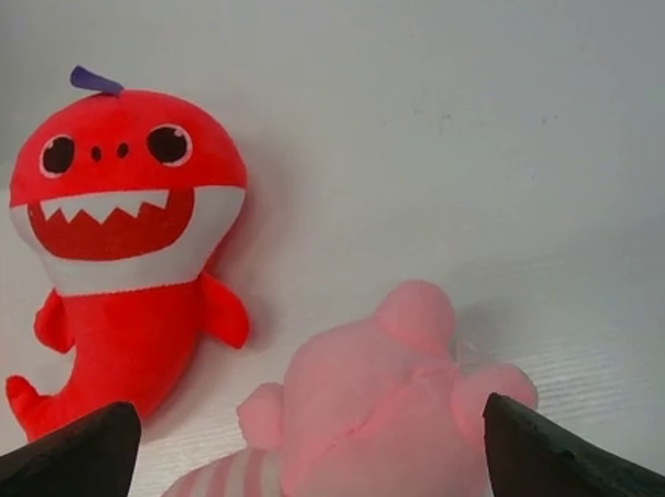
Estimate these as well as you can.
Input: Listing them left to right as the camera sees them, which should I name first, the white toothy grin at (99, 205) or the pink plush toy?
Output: The white toothy grin
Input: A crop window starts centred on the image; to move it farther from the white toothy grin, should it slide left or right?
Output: Right
